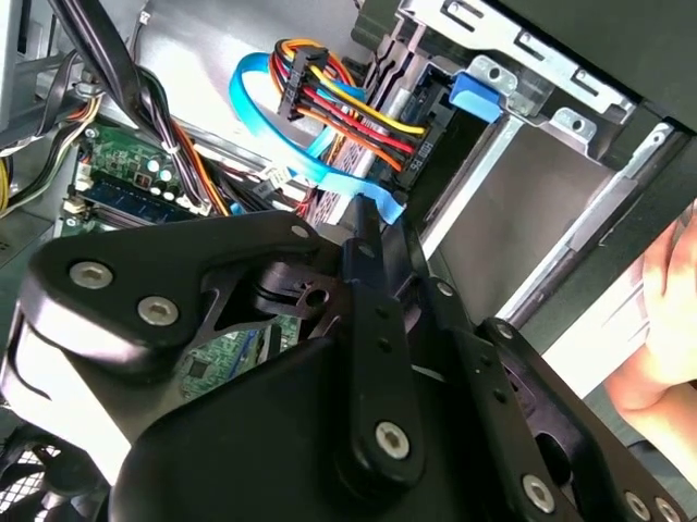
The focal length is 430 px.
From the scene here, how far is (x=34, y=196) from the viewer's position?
0.296m

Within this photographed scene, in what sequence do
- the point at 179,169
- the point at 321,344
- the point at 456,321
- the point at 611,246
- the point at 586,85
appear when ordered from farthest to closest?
1. the point at 179,169
2. the point at 611,246
3. the point at 586,85
4. the point at 456,321
5. the point at 321,344

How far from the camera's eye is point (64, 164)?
297 mm

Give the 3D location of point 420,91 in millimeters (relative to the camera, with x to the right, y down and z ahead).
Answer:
(26, -60, 154)

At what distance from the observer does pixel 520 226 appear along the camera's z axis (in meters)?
0.224

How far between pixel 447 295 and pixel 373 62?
0.573 feet

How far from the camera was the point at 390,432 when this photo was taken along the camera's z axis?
65 mm

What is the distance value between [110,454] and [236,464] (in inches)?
0.84

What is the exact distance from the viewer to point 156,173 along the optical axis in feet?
0.967

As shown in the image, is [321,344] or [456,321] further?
[456,321]

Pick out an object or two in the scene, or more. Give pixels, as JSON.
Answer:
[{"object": "light blue ribbon cable", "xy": [284, 153]}]

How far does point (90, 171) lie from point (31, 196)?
4.5 cm

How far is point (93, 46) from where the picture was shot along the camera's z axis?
0.163 m

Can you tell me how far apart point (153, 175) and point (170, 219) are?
0.032m

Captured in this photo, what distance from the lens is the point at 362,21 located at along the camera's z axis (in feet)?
0.400

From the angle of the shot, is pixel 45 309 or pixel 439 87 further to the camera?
pixel 439 87

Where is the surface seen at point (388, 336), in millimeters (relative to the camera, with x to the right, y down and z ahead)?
(8, 15, 85)

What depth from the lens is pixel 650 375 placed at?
0.442 meters
